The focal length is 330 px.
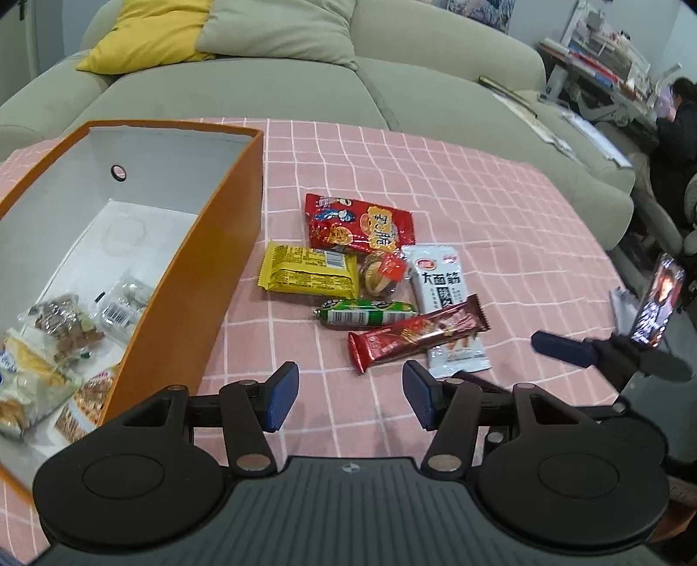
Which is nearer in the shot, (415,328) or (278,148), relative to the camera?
(415,328)

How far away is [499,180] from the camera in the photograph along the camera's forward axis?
0.514 meters

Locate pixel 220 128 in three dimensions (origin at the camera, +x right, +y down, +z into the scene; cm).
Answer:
(-11.2, -14.0, 23.8)

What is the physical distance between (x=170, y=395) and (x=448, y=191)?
1.472 ft

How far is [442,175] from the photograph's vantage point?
474 millimetres

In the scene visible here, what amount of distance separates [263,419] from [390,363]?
186mm

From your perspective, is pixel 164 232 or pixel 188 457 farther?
pixel 164 232

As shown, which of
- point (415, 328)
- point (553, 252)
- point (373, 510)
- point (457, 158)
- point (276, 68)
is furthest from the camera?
point (276, 68)

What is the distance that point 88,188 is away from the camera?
10.31 inches

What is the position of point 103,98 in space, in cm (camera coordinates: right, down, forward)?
(-59.4, -46.5, 50.4)

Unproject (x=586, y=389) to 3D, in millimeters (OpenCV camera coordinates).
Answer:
(274, 113, 292)

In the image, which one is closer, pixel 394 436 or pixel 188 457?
pixel 188 457

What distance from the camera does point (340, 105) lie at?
1.885ft

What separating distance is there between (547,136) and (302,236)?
2.980ft

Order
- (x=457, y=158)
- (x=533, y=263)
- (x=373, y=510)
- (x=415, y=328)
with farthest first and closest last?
(x=457, y=158), (x=533, y=263), (x=415, y=328), (x=373, y=510)

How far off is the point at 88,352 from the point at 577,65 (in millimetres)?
1744

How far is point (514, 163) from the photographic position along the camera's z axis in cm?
58.5

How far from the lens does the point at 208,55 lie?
2.067 ft

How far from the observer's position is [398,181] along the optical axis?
16.99 inches

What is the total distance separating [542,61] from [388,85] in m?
1.032

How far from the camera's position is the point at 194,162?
0.267m

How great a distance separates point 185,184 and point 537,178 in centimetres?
64.6

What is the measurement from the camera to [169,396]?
0.084 metres
